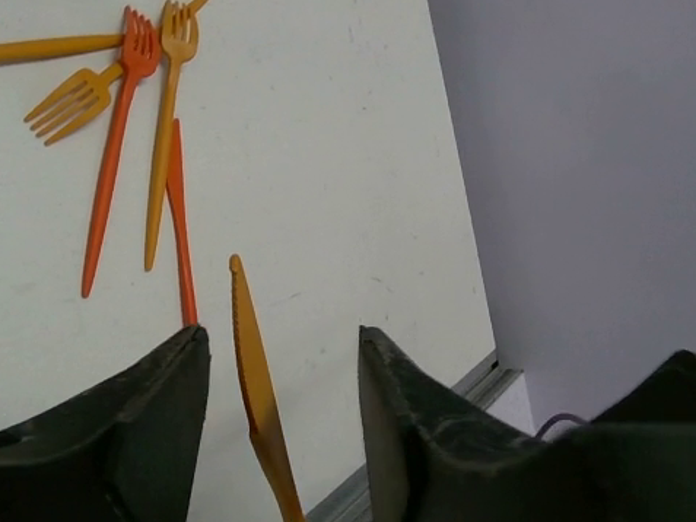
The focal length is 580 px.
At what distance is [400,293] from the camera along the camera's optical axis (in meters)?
0.557

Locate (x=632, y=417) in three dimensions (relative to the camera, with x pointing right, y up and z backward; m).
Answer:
(0.080, -0.044, -0.166)

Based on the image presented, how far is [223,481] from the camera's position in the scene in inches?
14.00

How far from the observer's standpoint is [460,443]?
0.241 feet

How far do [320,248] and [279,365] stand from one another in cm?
10.4

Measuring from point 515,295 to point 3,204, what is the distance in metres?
0.637

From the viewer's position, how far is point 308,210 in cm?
45.6

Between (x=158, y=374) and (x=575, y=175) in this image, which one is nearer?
(x=158, y=374)

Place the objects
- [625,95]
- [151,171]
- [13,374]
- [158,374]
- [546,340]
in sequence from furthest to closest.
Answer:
[546,340] → [625,95] → [151,171] → [13,374] → [158,374]

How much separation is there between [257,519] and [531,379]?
0.507 m

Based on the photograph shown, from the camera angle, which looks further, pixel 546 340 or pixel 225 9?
pixel 546 340

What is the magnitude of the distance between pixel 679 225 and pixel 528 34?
27.6 cm

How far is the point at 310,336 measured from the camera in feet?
1.446

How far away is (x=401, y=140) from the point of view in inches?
23.34

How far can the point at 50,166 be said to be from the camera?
11.21 inches

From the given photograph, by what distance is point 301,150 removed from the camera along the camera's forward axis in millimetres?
457

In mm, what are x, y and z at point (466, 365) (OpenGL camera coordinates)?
(133, -118, -657)

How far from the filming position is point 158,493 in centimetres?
9.3

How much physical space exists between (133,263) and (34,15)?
139mm

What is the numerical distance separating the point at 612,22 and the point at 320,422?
53.5cm

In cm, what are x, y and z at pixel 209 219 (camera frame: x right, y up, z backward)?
(-9.1, 2.7, -37.0)

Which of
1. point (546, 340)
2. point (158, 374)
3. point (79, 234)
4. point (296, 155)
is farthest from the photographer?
point (546, 340)

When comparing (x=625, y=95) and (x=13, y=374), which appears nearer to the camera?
(x=13, y=374)
